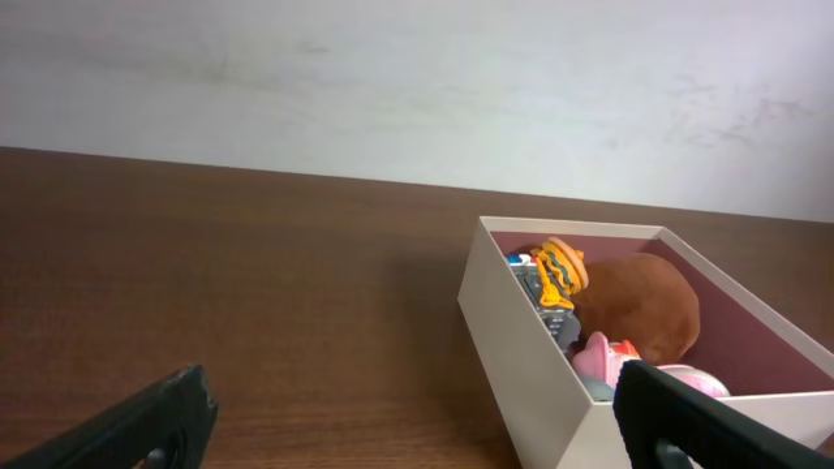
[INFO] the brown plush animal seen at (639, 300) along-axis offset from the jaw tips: 20.6 centimetres
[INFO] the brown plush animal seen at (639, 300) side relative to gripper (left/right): Right
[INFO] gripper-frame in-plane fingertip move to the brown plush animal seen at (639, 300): Right 17.5 centimetres, down 12.0 centimetres
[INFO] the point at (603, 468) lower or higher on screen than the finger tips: Lower
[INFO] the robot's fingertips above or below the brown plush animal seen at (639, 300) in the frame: Below
